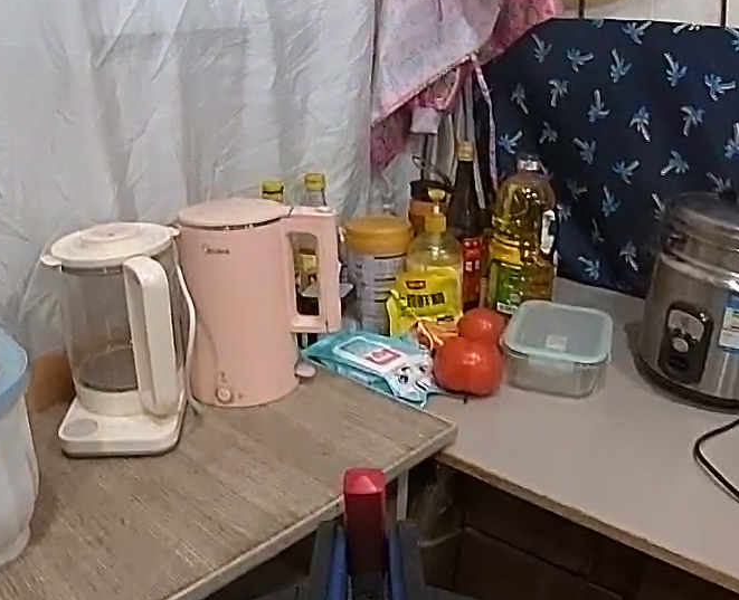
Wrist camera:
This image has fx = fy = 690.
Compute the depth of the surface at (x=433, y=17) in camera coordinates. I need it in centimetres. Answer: 113.2 centimetres
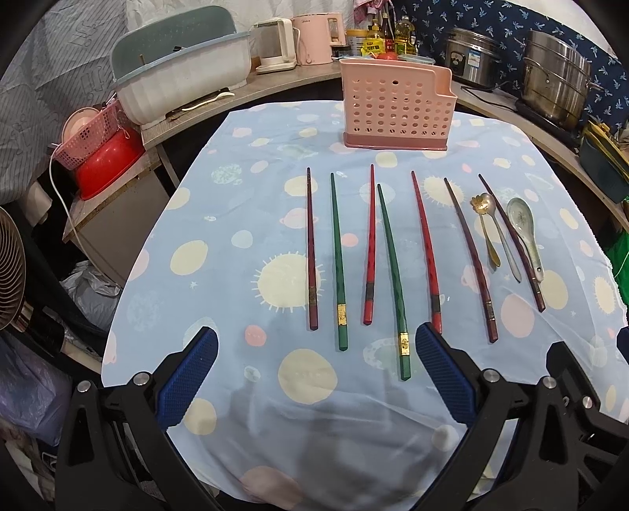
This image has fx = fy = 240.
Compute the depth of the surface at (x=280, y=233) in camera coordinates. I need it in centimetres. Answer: 27.2 centimetres
